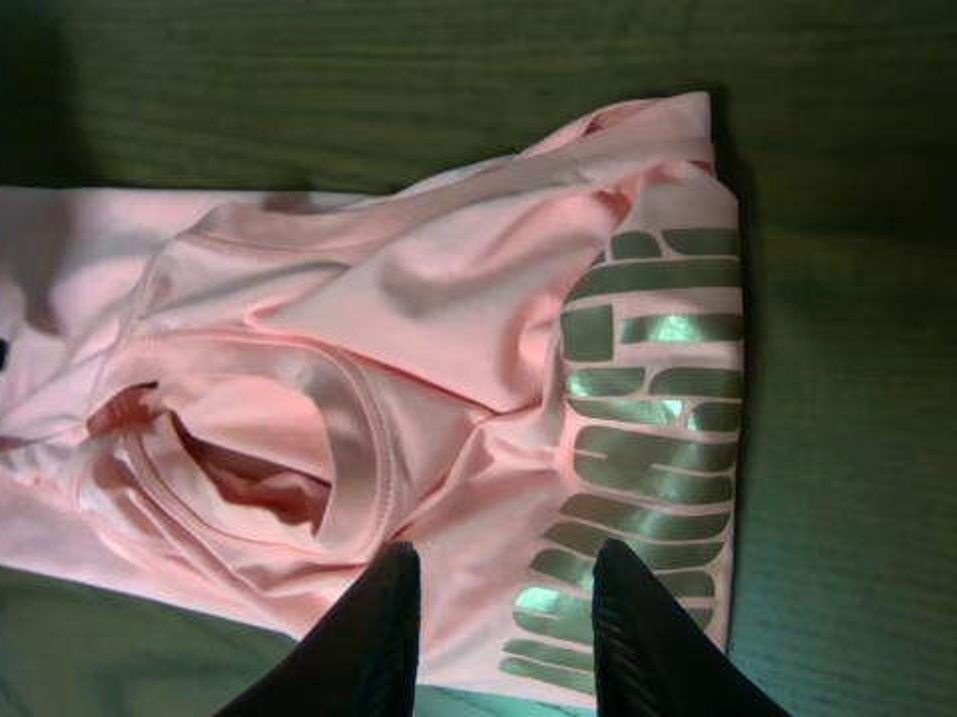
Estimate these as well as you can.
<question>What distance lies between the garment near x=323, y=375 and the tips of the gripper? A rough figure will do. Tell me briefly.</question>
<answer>The gap between the jaw tips and the garment near x=323, y=375 is about 6 inches.</answer>
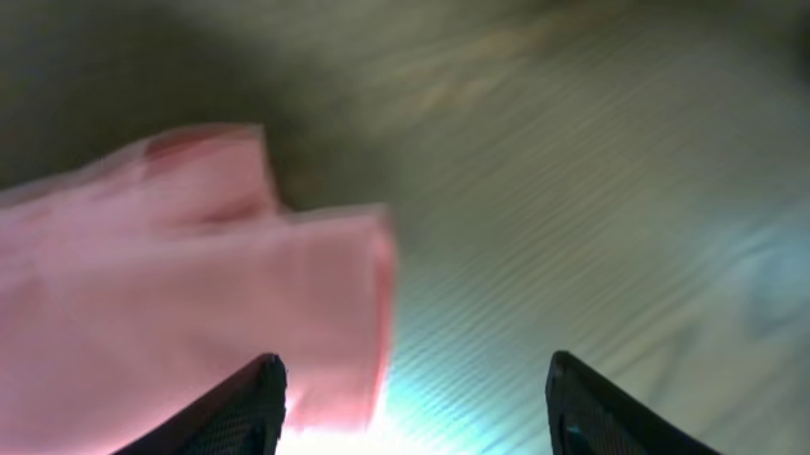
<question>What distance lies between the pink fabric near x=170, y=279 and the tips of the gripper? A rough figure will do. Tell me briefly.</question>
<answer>The gap between the jaw tips and the pink fabric near x=170, y=279 is about 4 inches.</answer>
